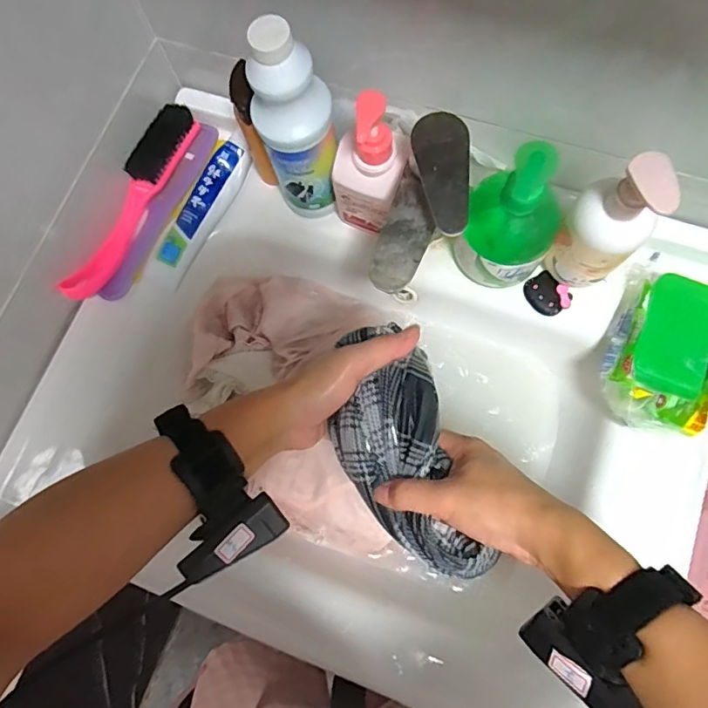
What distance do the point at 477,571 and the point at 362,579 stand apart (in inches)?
5.97

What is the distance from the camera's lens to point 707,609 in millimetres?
1145

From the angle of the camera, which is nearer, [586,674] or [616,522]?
[586,674]

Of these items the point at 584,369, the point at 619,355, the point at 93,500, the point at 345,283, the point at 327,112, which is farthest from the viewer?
the point at 345,283

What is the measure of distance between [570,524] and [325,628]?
22.6cm

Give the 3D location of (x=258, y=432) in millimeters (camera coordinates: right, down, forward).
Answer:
(-63, 52, 338)

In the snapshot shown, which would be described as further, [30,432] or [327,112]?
[30,432]

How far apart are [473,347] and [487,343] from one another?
0.016 m

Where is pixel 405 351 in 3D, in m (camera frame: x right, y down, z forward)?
(0.037, -0.002, 0.370)

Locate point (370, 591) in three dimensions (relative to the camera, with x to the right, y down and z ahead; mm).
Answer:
(14, 202, 438)

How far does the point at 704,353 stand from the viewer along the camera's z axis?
44.6 centimetres

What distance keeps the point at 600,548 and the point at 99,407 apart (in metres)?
0.453

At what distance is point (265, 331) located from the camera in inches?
22.14

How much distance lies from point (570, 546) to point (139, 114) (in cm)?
52.8

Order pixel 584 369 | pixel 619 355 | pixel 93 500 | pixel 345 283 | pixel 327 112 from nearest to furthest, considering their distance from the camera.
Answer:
pixel 93 500 < pixel 327 112 < pixel 619 355 < pixel 584 369 < pixel 345 283

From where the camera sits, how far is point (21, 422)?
0.492 meters

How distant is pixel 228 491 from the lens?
332 mm

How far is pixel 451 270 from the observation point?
0.545 metres

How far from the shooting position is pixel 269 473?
489 millimetres

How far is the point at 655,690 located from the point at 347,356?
241 mm

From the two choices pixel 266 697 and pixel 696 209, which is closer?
pixel 266 697

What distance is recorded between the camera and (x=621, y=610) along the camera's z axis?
0.840 feet

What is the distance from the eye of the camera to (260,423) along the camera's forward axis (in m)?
0.337
